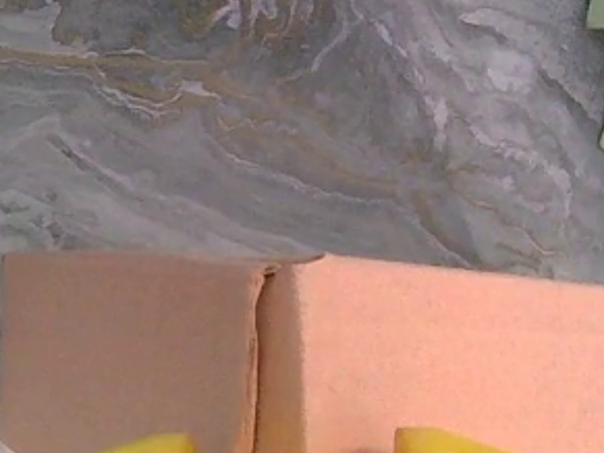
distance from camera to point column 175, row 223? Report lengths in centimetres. 20.0
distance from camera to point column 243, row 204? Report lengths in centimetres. 21.1
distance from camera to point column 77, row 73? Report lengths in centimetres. 18.5
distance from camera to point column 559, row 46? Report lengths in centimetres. 28.6
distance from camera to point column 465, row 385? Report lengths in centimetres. 10.9
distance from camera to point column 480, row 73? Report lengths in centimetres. 26.3
